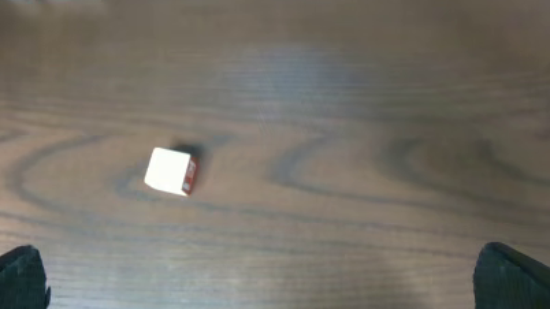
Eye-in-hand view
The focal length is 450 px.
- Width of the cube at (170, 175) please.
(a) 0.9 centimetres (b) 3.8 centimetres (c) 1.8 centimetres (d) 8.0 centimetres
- b
